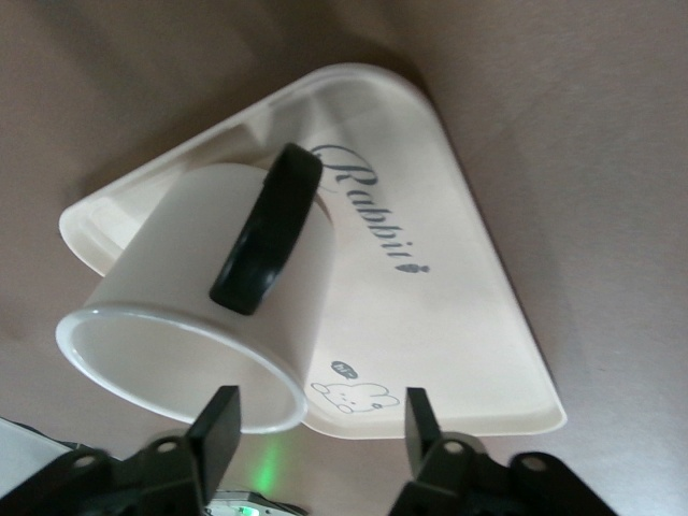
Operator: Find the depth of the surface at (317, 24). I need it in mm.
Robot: around 140 mm
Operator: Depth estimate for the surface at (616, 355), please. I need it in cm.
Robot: around 24.8 cm
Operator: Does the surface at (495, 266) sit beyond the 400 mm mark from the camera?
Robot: no
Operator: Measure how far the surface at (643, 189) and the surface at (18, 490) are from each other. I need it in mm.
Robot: around 221 mm
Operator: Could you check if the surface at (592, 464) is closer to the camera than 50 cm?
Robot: yes
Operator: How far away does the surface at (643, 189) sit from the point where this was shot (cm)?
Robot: around 16.5 cm
